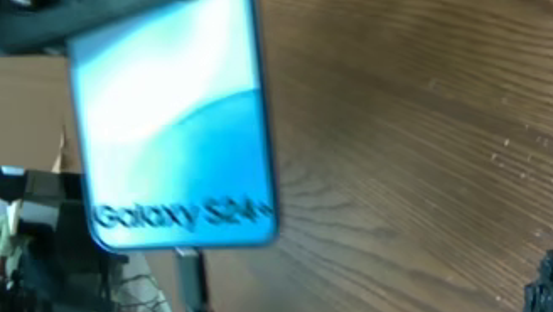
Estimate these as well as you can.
Need the farther of point (x=275, y=61) and point (x=0, y=68) from the camera. Reply in plain English. -> It's point (x=0, y=68).
Who's closer to the camera, point (x=218, y=247) or point (x=398, y=12)? Reply in plain English. -> Closer: point (x=218, y=247)
Distance, point (x=0, y=68) to point (x=275, y=61), in m? Reply in plain English. -> Looks like 0.507 metres.
